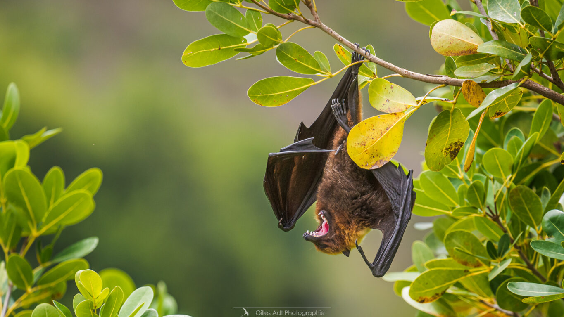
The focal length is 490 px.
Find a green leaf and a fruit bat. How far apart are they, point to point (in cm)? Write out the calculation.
Green leaf: at (278, 90), depth: about 47.4 cm
Fruit bat: at (340, 183), depth: about 52.3 cm
Gap across the image: about 11.5 cm
Depth gap = 52.3 - 47.4 = 4.9 cm
Straight-line distance = sqrt(gap across the image^2 + depth gap^2) = sqrt(11.5^2 + 4.9^2) = 12.5 cm
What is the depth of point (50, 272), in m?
0.66
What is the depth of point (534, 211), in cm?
52.9
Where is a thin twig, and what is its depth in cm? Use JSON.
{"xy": [515, 245], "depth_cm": 55.8}
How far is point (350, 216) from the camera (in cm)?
52.6
